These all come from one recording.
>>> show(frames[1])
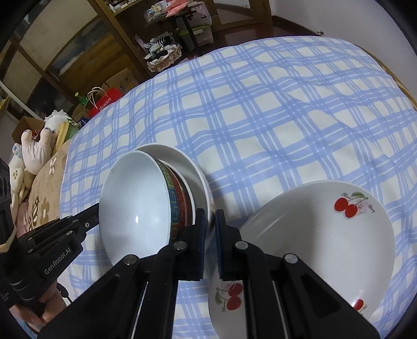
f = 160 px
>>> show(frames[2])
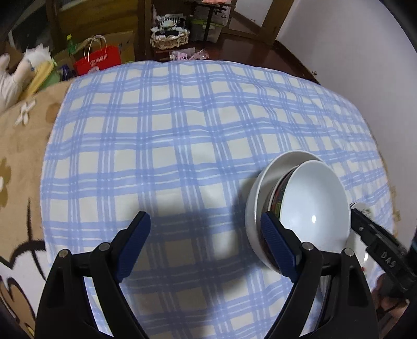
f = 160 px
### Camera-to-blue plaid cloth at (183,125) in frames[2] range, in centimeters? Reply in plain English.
About 21.6 centimeters.

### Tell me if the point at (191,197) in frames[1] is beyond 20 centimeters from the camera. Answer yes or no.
no

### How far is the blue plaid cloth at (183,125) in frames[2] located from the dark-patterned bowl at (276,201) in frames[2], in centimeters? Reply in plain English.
roughly 15.7 centimeters

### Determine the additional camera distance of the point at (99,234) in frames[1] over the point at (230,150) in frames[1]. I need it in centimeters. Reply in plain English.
The point at (99,234) in frames[1] sits 2.8 centimeters further back.

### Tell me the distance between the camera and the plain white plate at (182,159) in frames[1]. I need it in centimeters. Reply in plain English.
Close to 14.0 centimeters.

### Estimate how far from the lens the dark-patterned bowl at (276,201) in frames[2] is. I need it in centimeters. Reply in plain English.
Looks like 12.3 centimeters.

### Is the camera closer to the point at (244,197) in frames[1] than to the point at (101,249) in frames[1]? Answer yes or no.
yes

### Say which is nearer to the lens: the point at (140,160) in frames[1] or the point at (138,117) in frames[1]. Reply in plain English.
I'd say the point at (140,160) in frames[1].

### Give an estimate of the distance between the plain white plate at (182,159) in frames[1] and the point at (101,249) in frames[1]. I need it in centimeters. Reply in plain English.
Just about 21.2 centimeters.

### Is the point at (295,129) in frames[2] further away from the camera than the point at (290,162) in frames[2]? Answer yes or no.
yes

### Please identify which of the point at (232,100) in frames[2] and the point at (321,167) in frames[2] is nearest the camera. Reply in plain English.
The point at (321,167) in frames[2] is in front.

